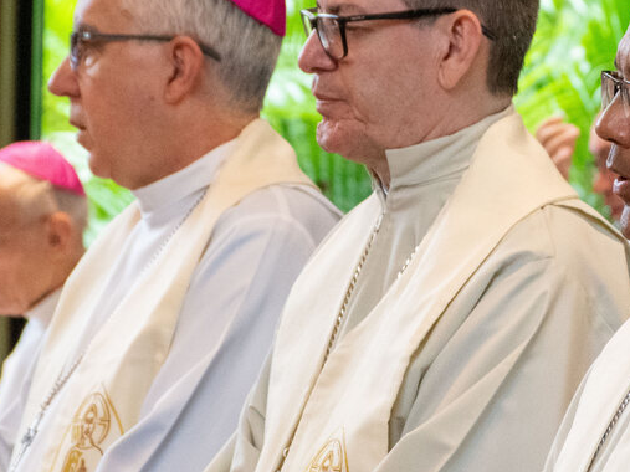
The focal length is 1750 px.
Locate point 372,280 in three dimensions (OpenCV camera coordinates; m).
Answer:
(0.09, 0.07, 2.70)

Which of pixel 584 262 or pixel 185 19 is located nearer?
pixel 584 262

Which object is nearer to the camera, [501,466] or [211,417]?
[501,466]

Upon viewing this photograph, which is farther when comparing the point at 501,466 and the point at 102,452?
the point at 102,452

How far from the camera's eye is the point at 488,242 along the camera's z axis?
243cm

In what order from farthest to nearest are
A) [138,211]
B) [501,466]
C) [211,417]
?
[138,211] > [211,417] > [501,466]

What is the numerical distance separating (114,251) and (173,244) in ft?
1.30

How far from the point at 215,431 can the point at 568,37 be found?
4056 millimetres

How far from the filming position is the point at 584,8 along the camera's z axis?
6.62m

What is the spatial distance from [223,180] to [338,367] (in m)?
0.68

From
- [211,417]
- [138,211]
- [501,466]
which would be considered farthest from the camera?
[138,211]

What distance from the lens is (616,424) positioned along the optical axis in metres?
2.08

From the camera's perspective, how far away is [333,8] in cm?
263

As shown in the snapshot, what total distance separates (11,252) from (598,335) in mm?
1934

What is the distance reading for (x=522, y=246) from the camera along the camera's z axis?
2.41 metres

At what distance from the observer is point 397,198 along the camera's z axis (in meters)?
2.69

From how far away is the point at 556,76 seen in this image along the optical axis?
21.7ft

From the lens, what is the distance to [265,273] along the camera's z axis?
2998mm

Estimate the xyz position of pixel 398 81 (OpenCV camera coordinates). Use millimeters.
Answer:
(123, -228, 2593)

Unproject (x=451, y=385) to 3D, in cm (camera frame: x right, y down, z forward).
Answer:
(18, 20, 234)

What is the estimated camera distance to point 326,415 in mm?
2519

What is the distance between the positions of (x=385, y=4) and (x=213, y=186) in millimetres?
677

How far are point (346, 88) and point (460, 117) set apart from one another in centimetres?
18
